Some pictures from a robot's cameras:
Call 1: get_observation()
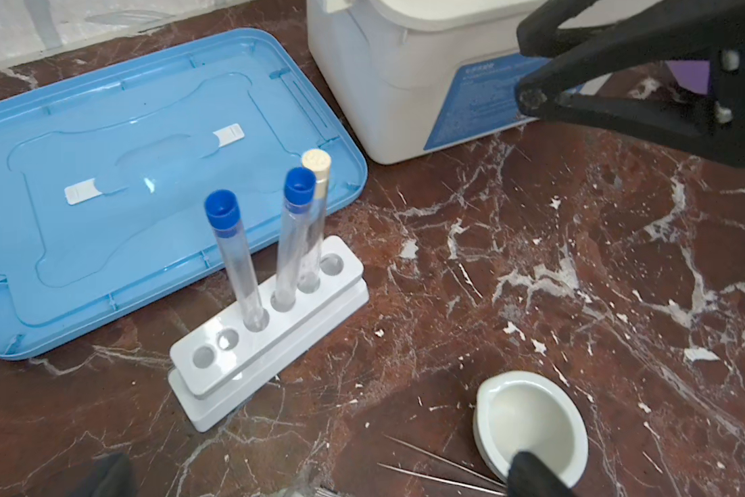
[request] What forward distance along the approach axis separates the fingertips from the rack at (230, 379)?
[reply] 16 cm.
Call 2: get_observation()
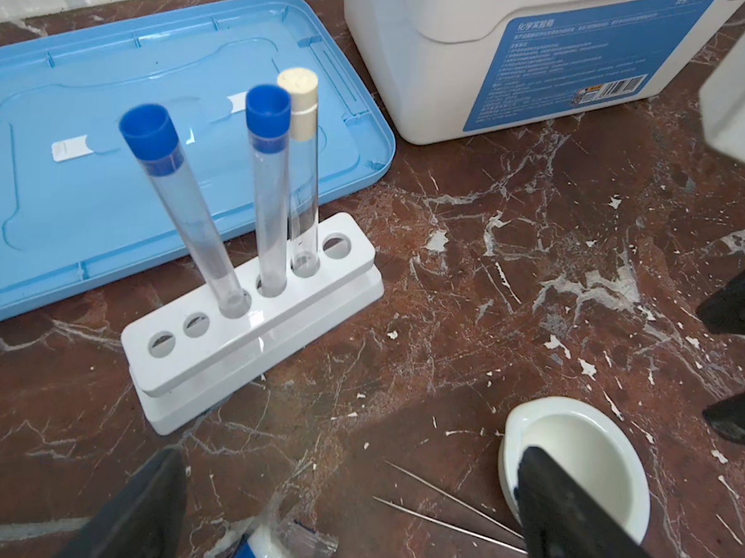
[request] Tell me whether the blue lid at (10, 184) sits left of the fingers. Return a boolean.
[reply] True
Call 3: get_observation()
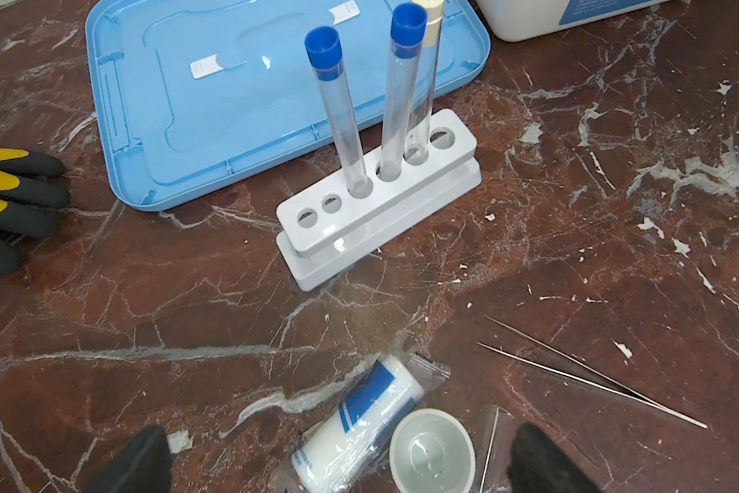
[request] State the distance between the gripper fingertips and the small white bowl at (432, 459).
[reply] 18 cm.
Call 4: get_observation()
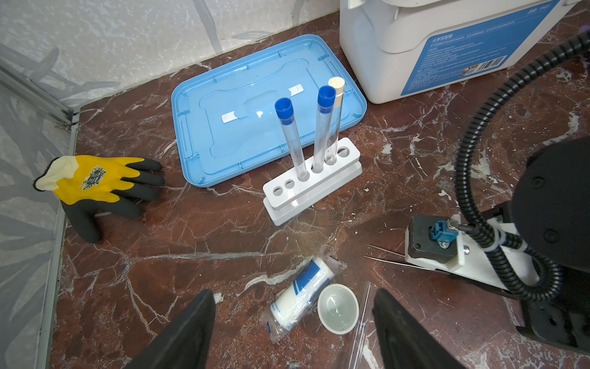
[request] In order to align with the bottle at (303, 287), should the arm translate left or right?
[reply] Right.
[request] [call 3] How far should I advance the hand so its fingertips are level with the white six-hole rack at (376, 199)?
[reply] 20 cm.
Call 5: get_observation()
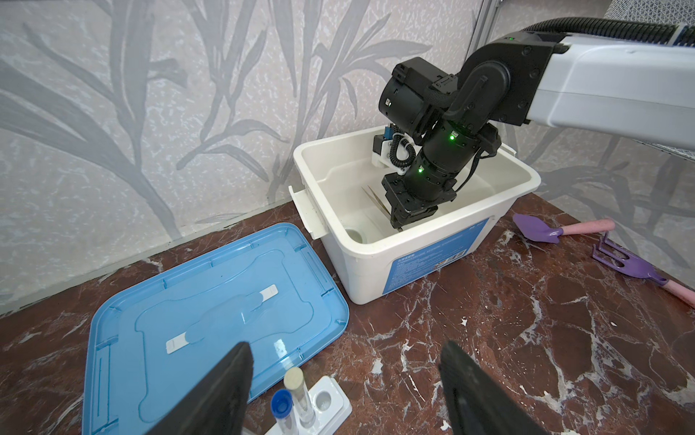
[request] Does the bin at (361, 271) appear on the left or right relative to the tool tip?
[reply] Right.
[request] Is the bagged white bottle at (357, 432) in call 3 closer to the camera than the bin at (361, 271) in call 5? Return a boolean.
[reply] True
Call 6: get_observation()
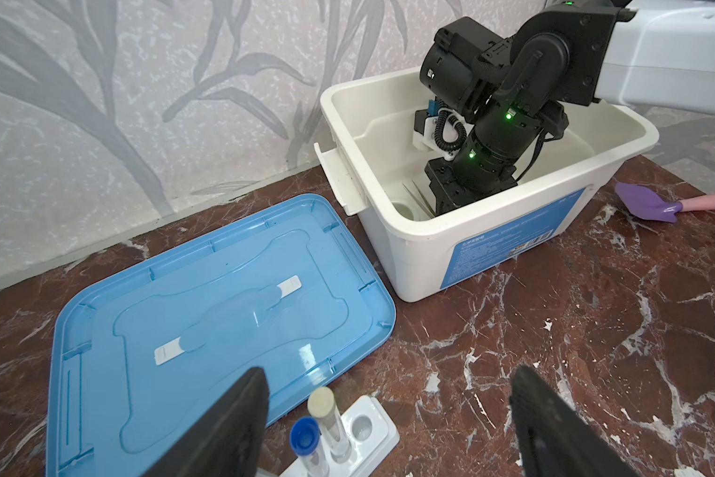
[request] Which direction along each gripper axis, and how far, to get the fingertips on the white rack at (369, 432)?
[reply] Left 2 cm; down 20 cm; forward 10 cm.
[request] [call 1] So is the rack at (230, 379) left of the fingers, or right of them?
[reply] Left.
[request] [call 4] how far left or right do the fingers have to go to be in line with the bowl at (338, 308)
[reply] Right 5 cm.
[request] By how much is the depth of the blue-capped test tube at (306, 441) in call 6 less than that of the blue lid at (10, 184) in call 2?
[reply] 14 cm.
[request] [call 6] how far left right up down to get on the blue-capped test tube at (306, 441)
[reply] Left 4 cm; down 10 cm.
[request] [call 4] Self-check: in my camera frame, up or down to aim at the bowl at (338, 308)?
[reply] Down.
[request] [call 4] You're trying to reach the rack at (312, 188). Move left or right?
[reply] Right.
